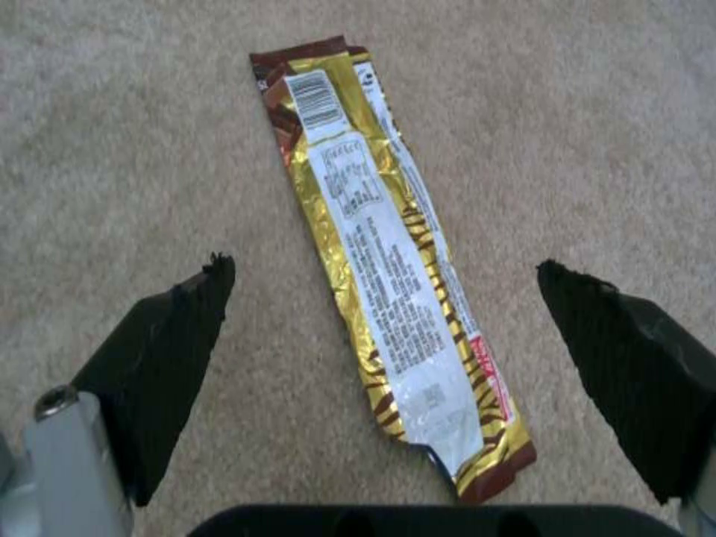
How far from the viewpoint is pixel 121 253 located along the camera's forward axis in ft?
0.49

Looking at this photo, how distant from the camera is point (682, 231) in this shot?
0.28 metres

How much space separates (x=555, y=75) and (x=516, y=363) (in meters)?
0.21

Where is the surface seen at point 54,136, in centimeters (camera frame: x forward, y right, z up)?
(15.8, -13.3, 4.4)

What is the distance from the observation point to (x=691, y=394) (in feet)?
0.24

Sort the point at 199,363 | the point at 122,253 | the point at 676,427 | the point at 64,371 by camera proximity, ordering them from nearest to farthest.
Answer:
the point at 676,427 → the point at 199,363 → the point at 64,371 → the point at 122,253

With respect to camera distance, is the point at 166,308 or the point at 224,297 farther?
the point at 224,297

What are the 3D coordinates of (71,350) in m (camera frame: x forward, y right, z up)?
(0.132, -0.105, -0.022)

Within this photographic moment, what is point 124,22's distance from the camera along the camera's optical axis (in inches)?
7.50

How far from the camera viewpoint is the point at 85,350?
133 mm

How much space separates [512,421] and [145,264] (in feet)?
0.57

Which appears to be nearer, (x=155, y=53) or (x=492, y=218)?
(x=155, y=53)

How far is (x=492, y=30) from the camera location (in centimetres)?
29.8

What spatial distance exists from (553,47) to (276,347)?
0.32m

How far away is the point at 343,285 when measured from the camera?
0.545 ft

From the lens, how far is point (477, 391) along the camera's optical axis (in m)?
0.16

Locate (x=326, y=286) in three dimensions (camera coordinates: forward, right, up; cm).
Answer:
(17.3, -1.5, -0.6)

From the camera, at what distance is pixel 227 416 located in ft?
0.46

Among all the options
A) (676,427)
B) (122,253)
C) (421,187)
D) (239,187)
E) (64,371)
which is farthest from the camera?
(421,187)

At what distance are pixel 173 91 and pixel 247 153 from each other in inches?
1.77

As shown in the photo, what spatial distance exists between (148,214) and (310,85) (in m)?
0.10

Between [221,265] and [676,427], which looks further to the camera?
[221,265]
